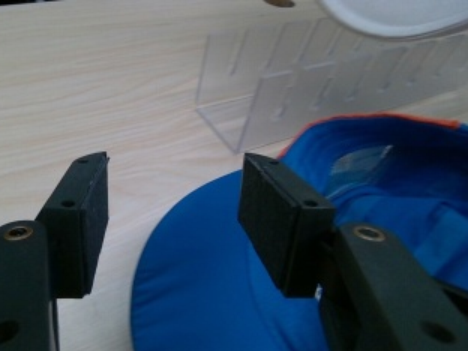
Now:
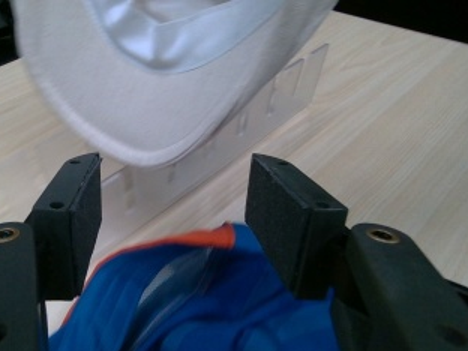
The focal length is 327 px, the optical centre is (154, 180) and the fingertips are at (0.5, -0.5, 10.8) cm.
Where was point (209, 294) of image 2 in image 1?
[381, 186]
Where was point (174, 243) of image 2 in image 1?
[394, 117]
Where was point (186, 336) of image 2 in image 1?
[377, 201]
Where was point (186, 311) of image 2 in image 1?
[366, 189]
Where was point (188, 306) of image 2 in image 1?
[365, 188]
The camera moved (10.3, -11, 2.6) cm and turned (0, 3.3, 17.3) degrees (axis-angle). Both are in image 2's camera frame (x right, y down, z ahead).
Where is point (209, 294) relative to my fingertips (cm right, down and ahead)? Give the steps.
Match in image 1: (381, 186)
Lens distortion: small
With the camera's turn undone = (381, 186) rotated by (0, -3.3, -17.3) degrees = (346, 123)
Shift in y = 123 - 294 = -171 px
Pixels from centre = 123 - 180 = -57 px
Depth = (focal length × move down - pixels from centre × move ahead) / shift = (327 × (-11) - (-57) × 2.6) / (-171) = (-3597 - (-148.2)) / (-171) = -3448.8 / (-171) = 20.2 cm
Right of the camera = (x - centre x) × depth / focal length = (209 - 154) × 20.2 / 327 = 3.4 cm
Down from the camera = (y - centre y) × depth / focal length = (294 - 180) × 20.2 / 327 = 7.0 cm
From the fingertips = (right, down, depth) - fingertips = (3.4, 7.0, 20.2) - (0.5, -0.5, 10.8) = (2.9, 7.5, 9.4) cm
Would the fingertips close on that exact spot? no
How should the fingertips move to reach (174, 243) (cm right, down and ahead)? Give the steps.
Match in image 1: (394, 117)
Lens distortion: small
With the camera's turn undone = (394, 117) rotated by (0, -3.3, -17.3) degrees = (338, 56)
Shift in y = 56 - 243 = -187 px
Pixels from centre = 56 - 180 = -124 px
Depth = (focal length × move down - pixels from centre × move ahead) / shift = (327 × (-11) - (-124) × 2.6) / (-187) = (-3597 - (-322.4)) / (-187) = -3274.6 / (-187) = 17.5 cm
Right of the camera = (x - centre x) × depth / focal length = (174 - 154) × 17.5 / 327 = 1.1 cm
Down from the camera = (y - centre y) × depth / focal length = (243 - 180) × 17.5 / 327 = 3.4 cm
From the fingertips = (right, down, depth) - fingertips = (1.1, 3.4, 17.5) - (0.5, -0.5, 10.8) = (0.6, 3.9, 6.7) cm
Would the fingertips close on that exact spot? no
